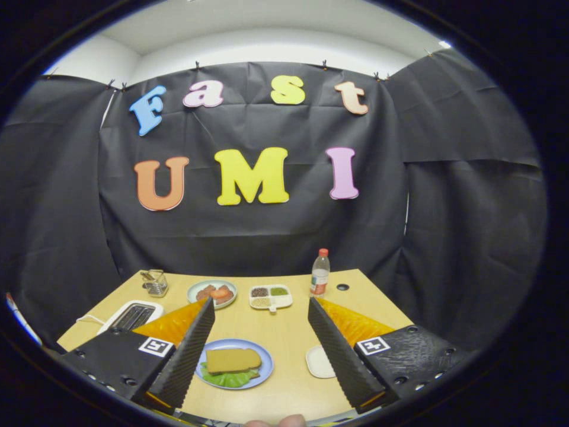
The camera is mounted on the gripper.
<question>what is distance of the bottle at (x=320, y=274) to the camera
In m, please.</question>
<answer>0.632 meters.</answer>
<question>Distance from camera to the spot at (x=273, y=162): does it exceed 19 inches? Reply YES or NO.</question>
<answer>YES.</answer>
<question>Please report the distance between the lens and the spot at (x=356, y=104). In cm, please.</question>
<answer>88.5 centimeters.</answer>
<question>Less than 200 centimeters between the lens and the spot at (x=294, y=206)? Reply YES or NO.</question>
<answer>YES.</answer>
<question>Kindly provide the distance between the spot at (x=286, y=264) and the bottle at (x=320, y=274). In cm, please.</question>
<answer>37.7 centimeters.</answer>
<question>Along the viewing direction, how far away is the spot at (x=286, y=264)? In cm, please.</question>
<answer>98.5 centimeters.</answer>
